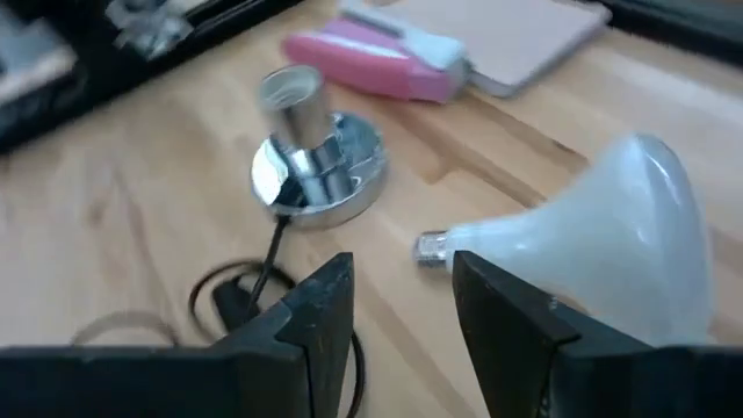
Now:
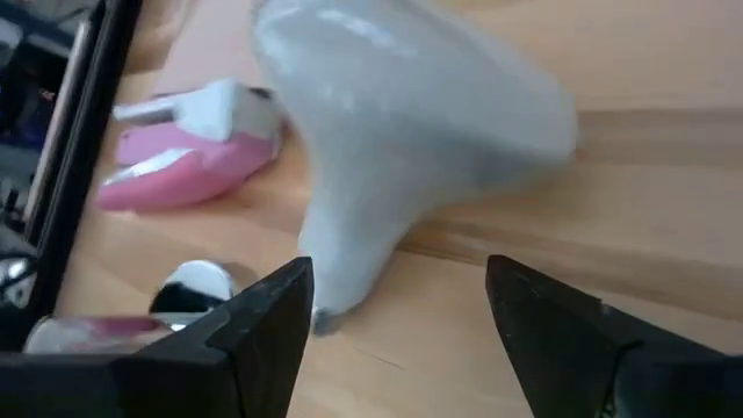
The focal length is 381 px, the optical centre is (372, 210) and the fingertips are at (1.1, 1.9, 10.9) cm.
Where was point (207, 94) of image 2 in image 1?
[442, 40]
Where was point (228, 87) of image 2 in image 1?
[461, 47]
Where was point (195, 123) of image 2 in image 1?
[417, 48]
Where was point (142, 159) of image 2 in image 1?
[354, 39]
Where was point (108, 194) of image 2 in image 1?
[305, 41]
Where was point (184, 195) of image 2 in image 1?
[367, 79]
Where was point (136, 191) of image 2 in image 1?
[341, 55]
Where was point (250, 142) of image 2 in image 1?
[446, 82]
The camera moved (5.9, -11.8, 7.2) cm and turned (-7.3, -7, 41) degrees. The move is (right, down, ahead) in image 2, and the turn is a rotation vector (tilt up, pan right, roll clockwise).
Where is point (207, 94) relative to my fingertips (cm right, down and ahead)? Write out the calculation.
Match in image 1: (442, 40)
Lens distortion: small
Without the rotation = (442, 40) rotated by (7.3, 7, -41) degrees = (335, -42)
Shift in y = -42 − 94 = -136 px
Pixels from centre = -42 − 210 = -252 px
Depth = (focal length × move down − pixels from centre × move ahead) ÷ shift = (381 × (-11.8) − (-252) × 7.2) ÷ (-136) = (-4495.8 − (-1814.4)) ÷ (-136) = -2681.4 ÷ (-136) = 19.7 cm
Right of the camera = (x − centre x) × depth ÷ focal length = (207 − 372) × 19.7 ÷ 381 = -8.5 cm
Down from the camera = (y − centre y) × depth ÷ focal length = (94 − 210) × 19.7 ÷ 381 = -6.0 cm
From the fingertips = (right, down, depth) − fingertips = (-8.5, -6.0, 19.7) − (1.1, 1.9, 10.9) = (-9.6, -7.9, 8.8) cm
Between the fingers? no
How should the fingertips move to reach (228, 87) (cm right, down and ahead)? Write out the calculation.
Match in image 1: (461, 47)
Lens distortion: small
Without the rotation = (461, 47) rotated by (7.3, 7, -41) degrees = (355, -51)
Shift in y = -51 − 87 = -138 px
Pixels from centre = -51 − 210 = -261 px
Depth = (focal length × move down − pixels from centre × move ahead) ÷ shift = (381 × (-11.8) − (-261) × 7.2) ÷ (-138) = (-4495.8 − (-1879.2)) ÷ (-138) = -2616.6 ÷ (-138) = 19.0 cm
Right of the camera = (x − centre x) × depth ÷ focal length = (228 − 372) × 19.0 ÷ 381 = -7.2 cm
Down from the camera = (y − centre y) × depth ÷ focal length = (87 − 210) × 19.0 ÷ 381 = -6.1 cm
From the fingertips = (right, down, depth) − fingertips = (-7.2, -6.1, 19.0) − (1.1, 1.9, 10.9) = (-8.3, -8.0, 8.1) cm
Between the fingers? no
